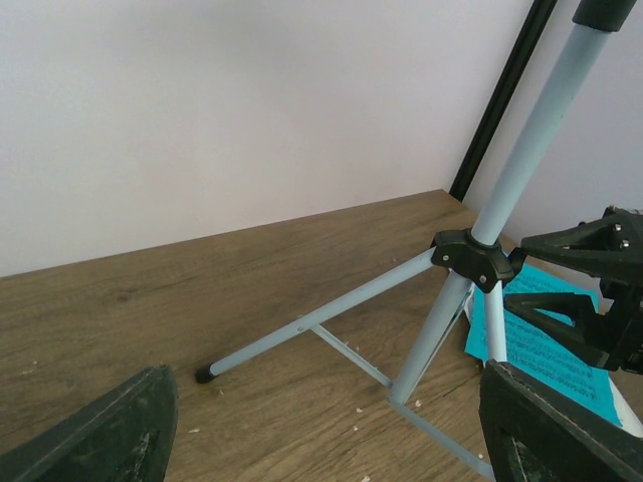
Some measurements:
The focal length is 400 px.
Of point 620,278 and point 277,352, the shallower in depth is point 620,278.
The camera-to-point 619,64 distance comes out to 66.2 cm.
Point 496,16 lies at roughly 70.3 cm from the camera.
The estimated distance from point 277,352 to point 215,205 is 26.5 cm.
